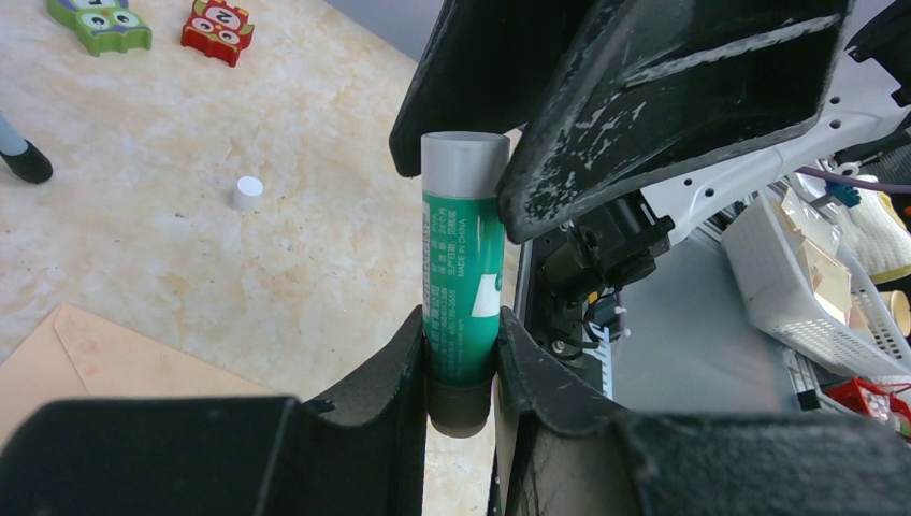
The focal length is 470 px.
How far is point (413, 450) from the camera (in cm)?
9.4
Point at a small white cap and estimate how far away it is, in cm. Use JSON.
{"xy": [248, 188], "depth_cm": 36.8}
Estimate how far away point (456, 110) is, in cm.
11.9
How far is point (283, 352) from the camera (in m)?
0.338
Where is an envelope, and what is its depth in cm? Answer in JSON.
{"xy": [84, 359], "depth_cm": 27.1}
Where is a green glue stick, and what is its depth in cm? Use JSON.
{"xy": [463, 156], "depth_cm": 9.5}
